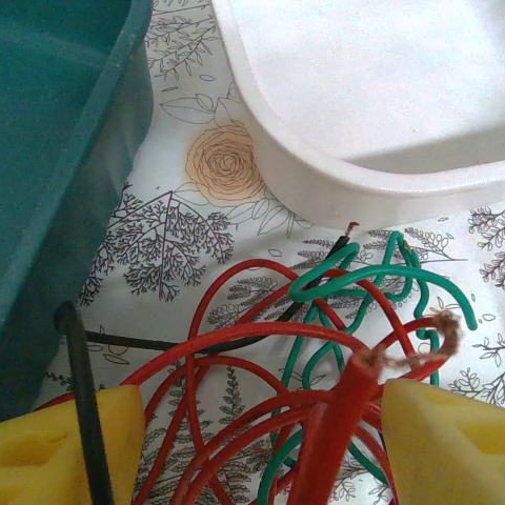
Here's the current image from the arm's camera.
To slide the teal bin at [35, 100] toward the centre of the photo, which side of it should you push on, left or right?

left

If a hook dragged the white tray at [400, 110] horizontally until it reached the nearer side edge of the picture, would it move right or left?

right

